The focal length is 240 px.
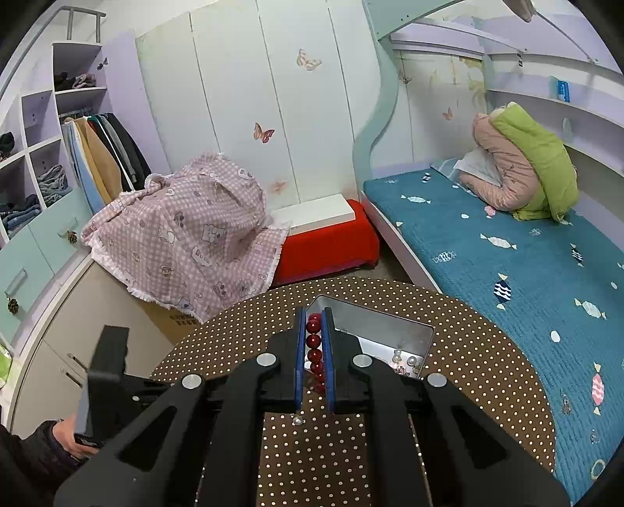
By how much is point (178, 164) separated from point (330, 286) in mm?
1366

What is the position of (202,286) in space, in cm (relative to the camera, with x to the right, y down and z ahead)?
(-39.1, 11.7, 79.3)

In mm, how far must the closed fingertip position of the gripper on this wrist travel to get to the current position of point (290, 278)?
1262

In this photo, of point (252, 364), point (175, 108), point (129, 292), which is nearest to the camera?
point (252, 364)

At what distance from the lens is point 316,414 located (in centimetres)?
22.8

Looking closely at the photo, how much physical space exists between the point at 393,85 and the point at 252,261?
1.316 meters

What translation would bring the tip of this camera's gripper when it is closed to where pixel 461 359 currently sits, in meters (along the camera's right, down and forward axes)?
(0.181, 0.092, 0.104)

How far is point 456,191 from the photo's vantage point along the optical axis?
114.9 centimetres

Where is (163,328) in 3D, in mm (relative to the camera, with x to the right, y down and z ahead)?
(-752, 378, 1013)

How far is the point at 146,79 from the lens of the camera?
903 millimetres

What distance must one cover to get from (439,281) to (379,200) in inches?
25.97

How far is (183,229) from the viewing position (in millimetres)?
754

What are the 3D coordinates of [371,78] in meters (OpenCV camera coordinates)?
(0.351, -1.032, 1.116)

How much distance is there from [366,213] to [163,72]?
1.573 meters

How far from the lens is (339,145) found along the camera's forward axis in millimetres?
1349

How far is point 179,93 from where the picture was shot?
1020mm

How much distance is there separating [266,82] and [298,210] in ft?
2.617

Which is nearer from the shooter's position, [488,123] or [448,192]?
[488,123]

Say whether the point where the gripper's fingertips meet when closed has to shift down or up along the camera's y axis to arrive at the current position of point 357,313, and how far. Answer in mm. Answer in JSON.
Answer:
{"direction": "down", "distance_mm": 33}

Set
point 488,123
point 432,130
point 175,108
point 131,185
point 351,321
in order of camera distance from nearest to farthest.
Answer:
point 351,321 < point 488,123 < point 131,185 < point 175,108 < point 432,130

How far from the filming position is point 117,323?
749 millimetres

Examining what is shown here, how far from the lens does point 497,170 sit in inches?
35.23

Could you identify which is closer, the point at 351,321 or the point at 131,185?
the point at 351,321

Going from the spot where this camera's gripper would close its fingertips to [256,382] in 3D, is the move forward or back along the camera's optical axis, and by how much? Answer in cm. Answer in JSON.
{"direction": "back", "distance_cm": 6.6}

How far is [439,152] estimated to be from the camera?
4.577 feet

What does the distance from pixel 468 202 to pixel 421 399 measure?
51.05 inches

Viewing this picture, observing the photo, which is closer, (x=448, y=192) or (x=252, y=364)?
(x=252, y=364)
